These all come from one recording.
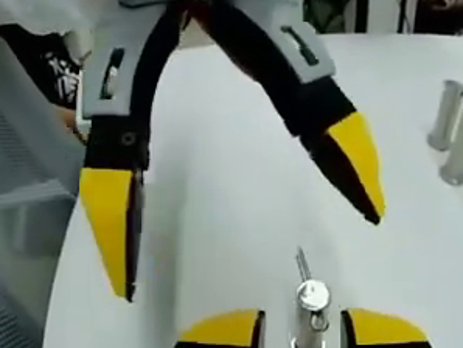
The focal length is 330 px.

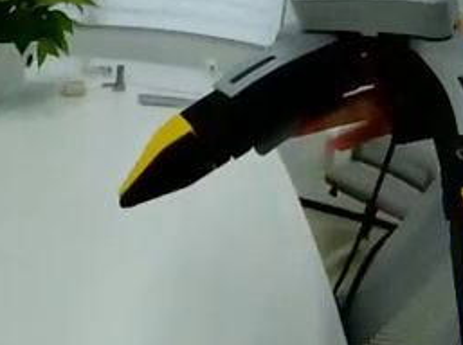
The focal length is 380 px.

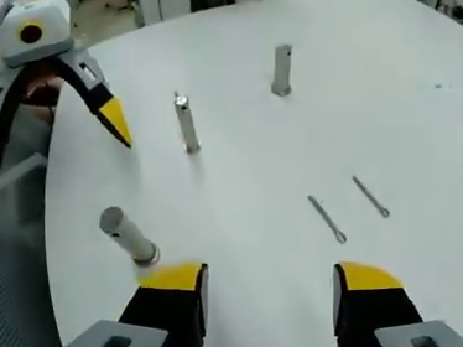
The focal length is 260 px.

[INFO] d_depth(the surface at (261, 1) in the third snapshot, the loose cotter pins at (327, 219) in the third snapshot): 0.356 metres
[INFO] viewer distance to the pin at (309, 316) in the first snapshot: 0.113 metres
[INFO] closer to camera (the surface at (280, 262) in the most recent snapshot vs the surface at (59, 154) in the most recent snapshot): The surface at (280, 262) in the most recent snapshot
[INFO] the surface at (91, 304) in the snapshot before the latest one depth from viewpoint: 0.209 metres
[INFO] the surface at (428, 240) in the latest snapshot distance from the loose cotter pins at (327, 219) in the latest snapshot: 0.103 metres
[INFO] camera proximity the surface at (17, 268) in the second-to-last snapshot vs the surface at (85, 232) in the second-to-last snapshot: The surface at (17, 268) in the second-to-last snapshot
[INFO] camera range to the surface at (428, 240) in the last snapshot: 0.184 metres
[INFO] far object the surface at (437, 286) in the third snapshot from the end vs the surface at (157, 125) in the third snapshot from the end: The surface at (157, 125) in the third snapshot from the end
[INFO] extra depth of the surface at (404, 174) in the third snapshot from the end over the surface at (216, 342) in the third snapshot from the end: 0.155 metres
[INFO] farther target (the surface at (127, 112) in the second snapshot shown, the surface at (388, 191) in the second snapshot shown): The surface at (388, 191) in the second snapshot shown
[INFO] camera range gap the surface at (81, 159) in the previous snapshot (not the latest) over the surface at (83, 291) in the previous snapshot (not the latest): 0.215 metres
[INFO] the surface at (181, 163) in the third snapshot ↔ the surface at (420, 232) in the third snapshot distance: 0.244 metres
